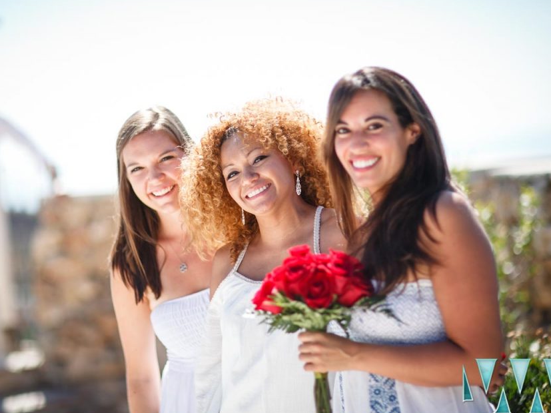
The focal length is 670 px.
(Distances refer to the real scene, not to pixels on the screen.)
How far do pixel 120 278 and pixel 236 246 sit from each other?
0.78 m

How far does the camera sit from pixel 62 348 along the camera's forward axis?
7.69 metres

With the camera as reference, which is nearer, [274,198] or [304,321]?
[304,321]

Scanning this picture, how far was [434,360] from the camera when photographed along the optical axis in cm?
217

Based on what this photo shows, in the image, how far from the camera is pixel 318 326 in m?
2.14

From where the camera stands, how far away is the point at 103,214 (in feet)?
26.9

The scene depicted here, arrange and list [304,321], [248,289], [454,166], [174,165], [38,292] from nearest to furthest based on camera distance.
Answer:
[304,321] < [248,289] < [174,165] < [454,166] < [38,292]

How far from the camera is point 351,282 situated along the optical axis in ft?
6.90

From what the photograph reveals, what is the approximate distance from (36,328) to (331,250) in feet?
23.8

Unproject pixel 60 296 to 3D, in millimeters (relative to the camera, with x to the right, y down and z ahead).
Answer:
(-2651, 1112, 8217)

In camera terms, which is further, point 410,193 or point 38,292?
point 38,292

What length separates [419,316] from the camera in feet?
7.40

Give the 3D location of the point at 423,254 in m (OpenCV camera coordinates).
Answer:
(0.47, 0.15, 2.17)

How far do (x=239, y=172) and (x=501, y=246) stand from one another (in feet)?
9.83

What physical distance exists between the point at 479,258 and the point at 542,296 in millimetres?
3647

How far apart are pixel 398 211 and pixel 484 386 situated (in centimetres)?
63

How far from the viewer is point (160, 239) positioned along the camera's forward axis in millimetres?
3651

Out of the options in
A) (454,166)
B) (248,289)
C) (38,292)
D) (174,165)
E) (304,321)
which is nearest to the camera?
(304,321)

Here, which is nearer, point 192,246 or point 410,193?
point 410,193

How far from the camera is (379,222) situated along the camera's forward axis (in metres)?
2.34

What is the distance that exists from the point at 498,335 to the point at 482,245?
299 millimetres

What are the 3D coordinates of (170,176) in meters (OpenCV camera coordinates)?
(-0.54, -0.16, 3.43)

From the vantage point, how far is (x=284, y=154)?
2960 millimetres
